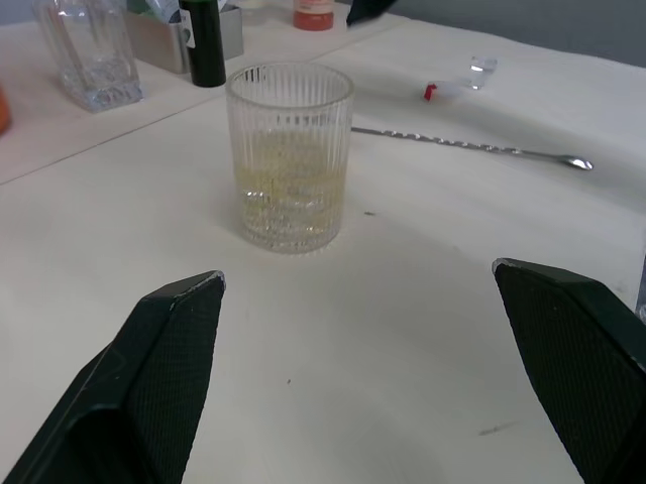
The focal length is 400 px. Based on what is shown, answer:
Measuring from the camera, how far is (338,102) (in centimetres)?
20.1

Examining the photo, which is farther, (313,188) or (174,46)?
(174,46)

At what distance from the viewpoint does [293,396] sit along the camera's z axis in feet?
0.587

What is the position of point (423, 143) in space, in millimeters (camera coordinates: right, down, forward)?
(93, -87, 359)

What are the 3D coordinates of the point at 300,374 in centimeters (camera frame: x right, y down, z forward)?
(-1.0, 6.4, 18.8)

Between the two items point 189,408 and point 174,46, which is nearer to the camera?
point 189,408

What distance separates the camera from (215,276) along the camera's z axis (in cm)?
9.5

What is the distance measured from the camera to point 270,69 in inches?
9.22

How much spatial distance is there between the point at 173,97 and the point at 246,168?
25.3 centimetres

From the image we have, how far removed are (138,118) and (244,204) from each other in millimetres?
215

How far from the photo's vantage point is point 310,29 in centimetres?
60.4

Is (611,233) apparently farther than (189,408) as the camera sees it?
Yes

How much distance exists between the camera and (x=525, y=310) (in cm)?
8.7

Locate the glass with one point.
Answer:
(290, 156)

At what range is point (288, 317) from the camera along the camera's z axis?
0.703 feet

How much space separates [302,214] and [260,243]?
0.120ft

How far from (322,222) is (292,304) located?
55 millimetres

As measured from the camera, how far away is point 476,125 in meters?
0.389
